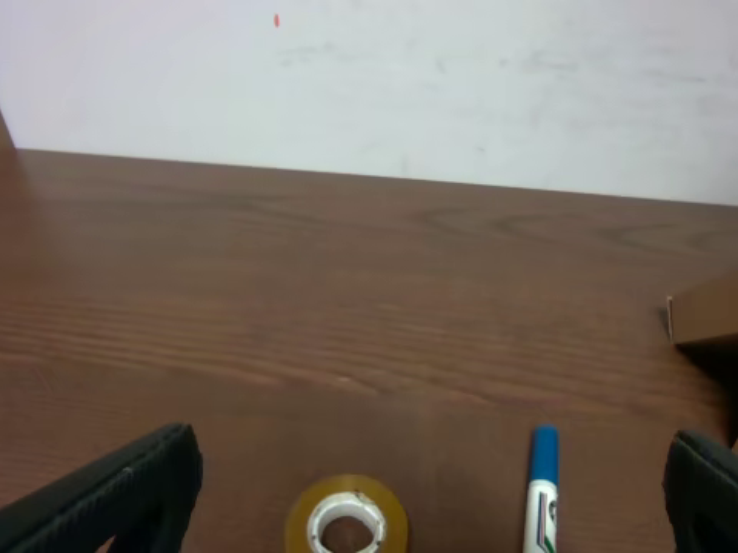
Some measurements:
The gap between the jaw tips and the blue marker is about 18.1 centimetres.
For the TCP to aim directly at the tape roll, the required in-plane correction is 4.2 centimetres to the left and 12.7 centimetres down.
The tape roll is at a depth of 23.8 centimetres.
